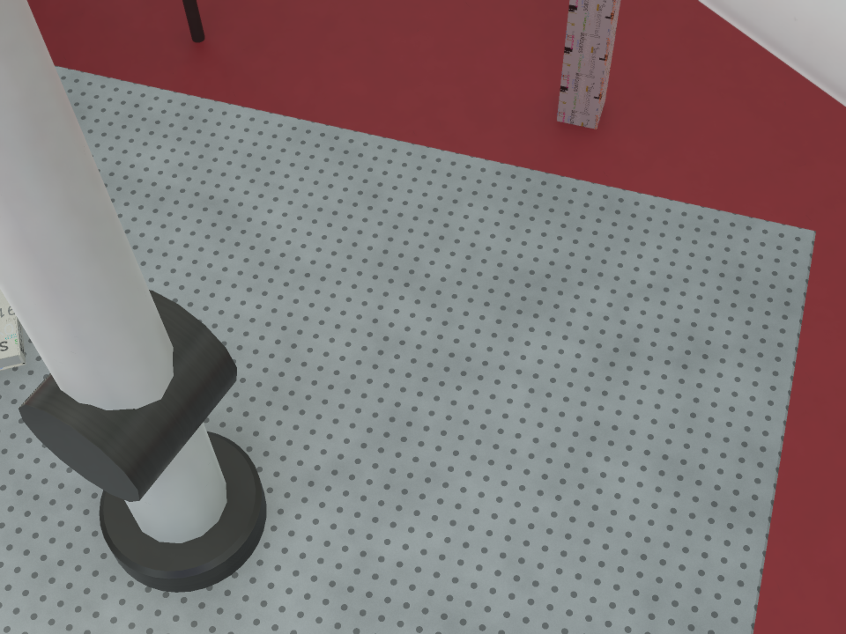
> Tell which is farther away: point (61, 320) or point (434, 422).
point (434, 422)
> what is distance of point (306, 615) to the camera
(in centimeters) Number only.
83.7
> Of the two, point (234, 615) and point (55, 47), which one is farther back?
point (55, 47)
